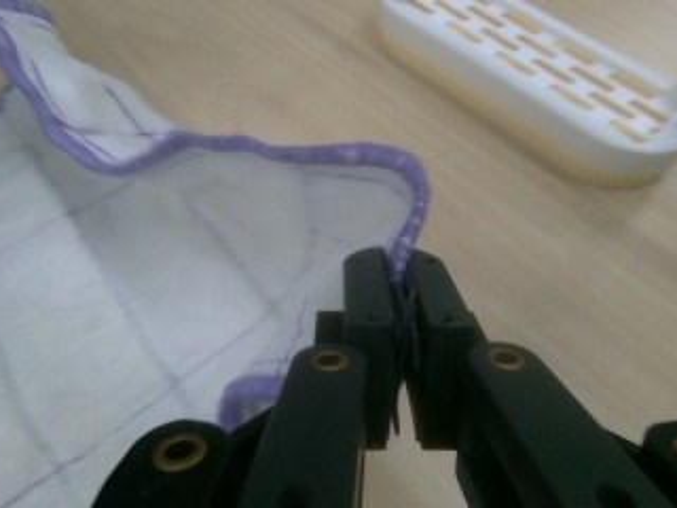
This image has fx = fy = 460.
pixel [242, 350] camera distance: 6.7 in
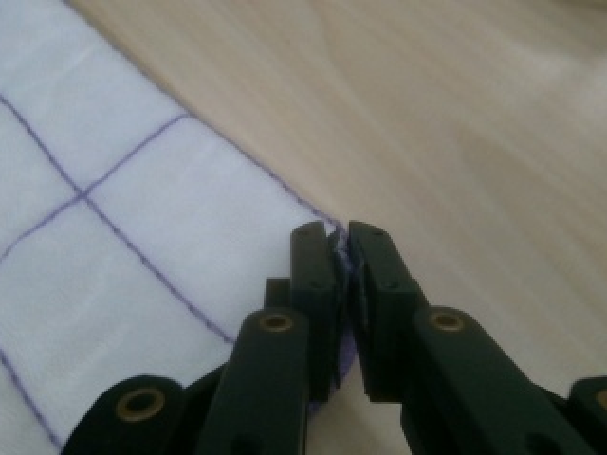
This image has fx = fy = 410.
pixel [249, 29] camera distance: 6.5 in
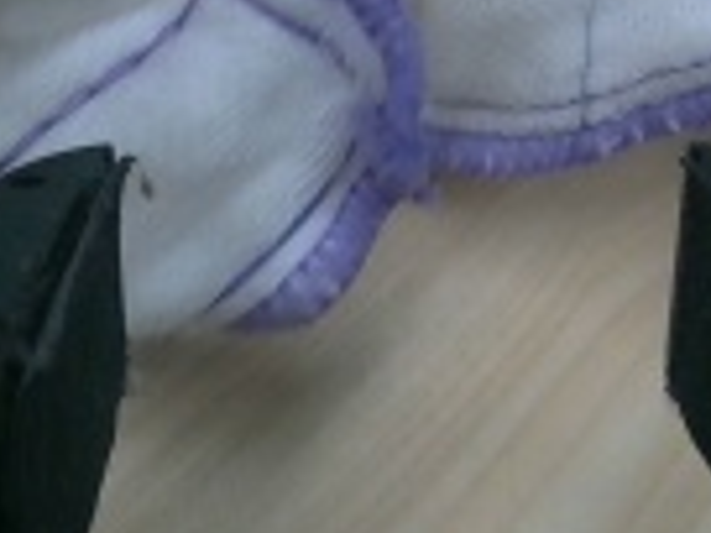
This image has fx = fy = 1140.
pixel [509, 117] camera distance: 6.2 in
